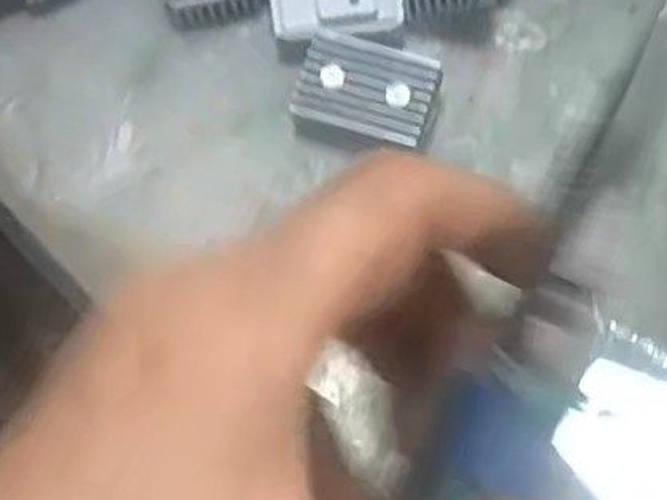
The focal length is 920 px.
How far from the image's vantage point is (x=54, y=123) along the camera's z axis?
0.335m

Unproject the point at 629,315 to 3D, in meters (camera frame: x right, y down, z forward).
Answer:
(0.095, 0.021, 0.285)

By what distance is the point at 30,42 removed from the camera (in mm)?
350

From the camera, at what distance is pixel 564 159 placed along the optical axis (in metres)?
0.312

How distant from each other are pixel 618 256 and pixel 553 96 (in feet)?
0.215

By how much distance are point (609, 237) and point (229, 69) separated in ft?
0.477

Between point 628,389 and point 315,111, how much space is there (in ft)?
0.449

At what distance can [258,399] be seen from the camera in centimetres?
13.5

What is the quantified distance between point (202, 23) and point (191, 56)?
0.046 ft

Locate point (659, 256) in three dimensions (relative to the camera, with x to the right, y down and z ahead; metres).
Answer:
(0.107, 0.002, 0.292)

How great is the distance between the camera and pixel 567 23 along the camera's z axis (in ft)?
1.103

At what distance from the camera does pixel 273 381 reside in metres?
0.136

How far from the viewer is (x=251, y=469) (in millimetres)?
134

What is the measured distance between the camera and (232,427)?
5.26 inches

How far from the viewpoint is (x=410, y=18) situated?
330 millimetres

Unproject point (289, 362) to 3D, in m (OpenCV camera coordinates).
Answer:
(-0.006, 0.017, 0.137)

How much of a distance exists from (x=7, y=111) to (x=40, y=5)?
4.2 cm
